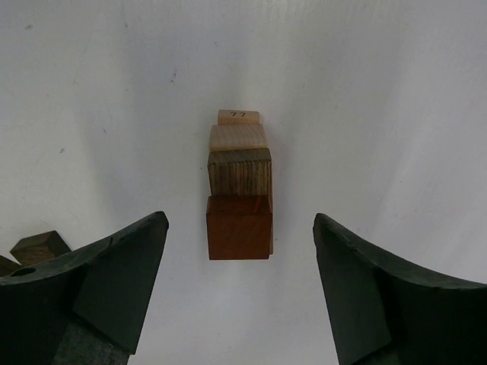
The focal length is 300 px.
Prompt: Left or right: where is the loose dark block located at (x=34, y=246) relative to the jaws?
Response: left

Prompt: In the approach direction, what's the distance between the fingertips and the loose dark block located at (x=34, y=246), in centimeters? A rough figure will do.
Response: 2 cm

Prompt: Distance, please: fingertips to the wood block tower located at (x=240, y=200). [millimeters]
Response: 13 mm

